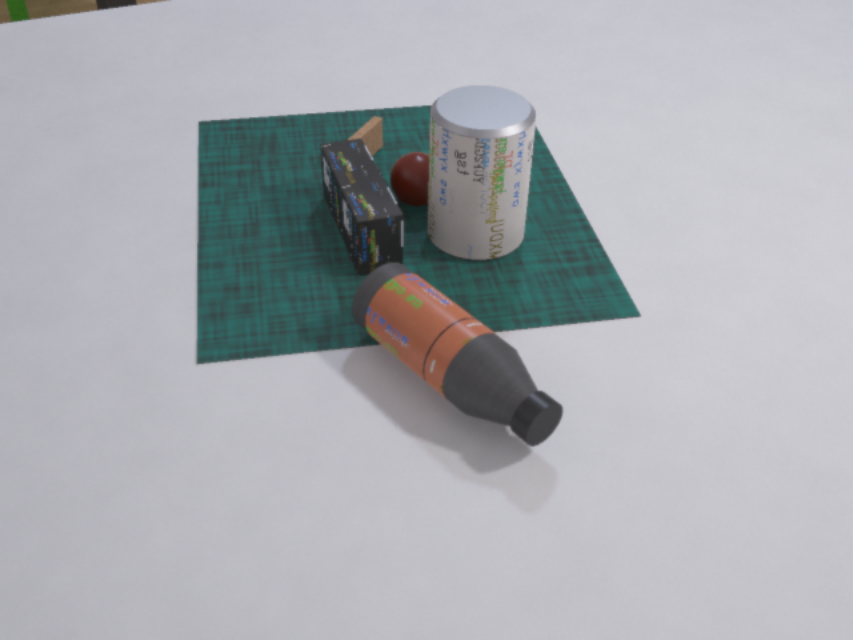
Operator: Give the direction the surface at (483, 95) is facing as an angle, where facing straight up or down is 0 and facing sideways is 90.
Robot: 0 degrees
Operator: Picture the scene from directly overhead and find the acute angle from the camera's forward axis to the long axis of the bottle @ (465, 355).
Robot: 41 degrees
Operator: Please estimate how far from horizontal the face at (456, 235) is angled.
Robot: 90 degrees
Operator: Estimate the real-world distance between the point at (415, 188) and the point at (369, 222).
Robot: 86 mm
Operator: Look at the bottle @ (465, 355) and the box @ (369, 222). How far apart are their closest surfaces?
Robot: 46 mm
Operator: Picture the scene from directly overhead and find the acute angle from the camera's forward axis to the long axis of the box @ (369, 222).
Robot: 19 degrees
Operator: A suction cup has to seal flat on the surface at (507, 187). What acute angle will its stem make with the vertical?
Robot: 90 degrees
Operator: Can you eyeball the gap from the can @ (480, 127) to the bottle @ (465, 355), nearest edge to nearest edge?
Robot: 66 mm
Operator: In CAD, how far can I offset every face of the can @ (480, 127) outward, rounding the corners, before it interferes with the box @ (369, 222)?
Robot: 29 mm
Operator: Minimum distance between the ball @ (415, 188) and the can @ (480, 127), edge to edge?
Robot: 7 mm
